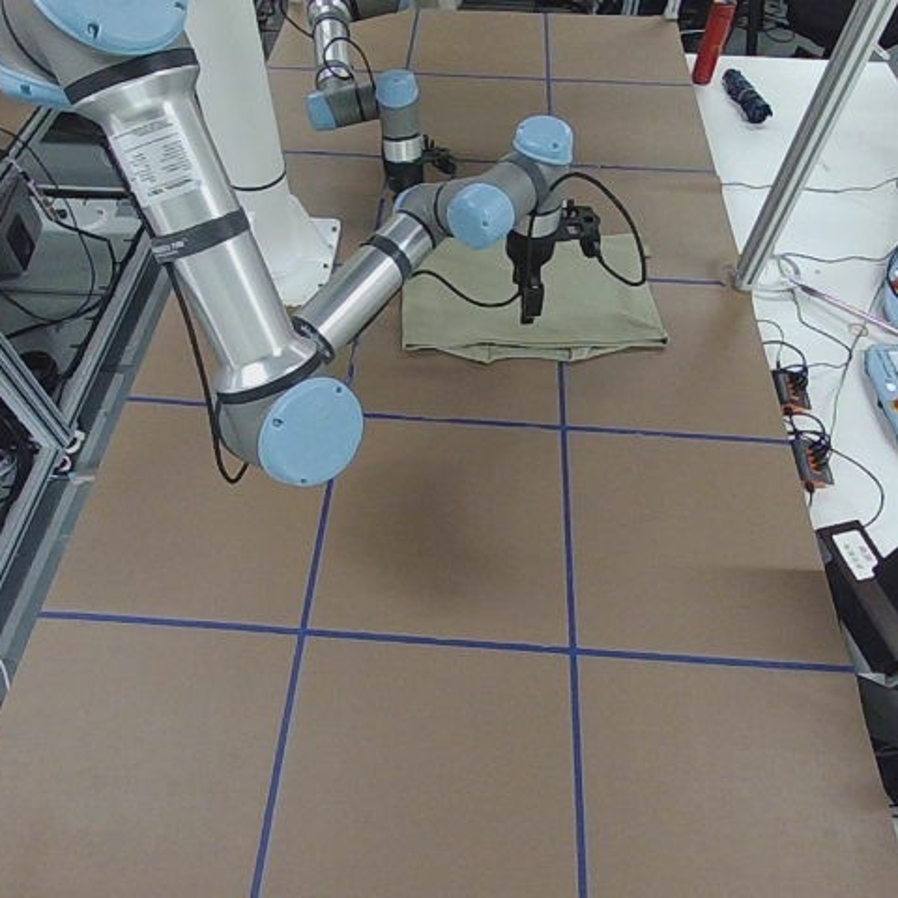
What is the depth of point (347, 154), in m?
1.719
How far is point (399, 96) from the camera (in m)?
1.273
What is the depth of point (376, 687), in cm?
97.7
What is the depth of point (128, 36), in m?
0.534
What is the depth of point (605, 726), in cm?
94.7
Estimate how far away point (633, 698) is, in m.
0.970
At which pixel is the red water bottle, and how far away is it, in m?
(719, 28), 1.988 m
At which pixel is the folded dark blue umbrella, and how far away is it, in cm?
(738, 86), 204.3 cm
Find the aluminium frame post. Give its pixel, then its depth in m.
(863, 32), 1.017 m
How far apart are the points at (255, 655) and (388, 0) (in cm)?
142.5
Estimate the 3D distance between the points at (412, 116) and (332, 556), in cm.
83.3
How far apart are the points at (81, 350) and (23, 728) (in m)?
1.632
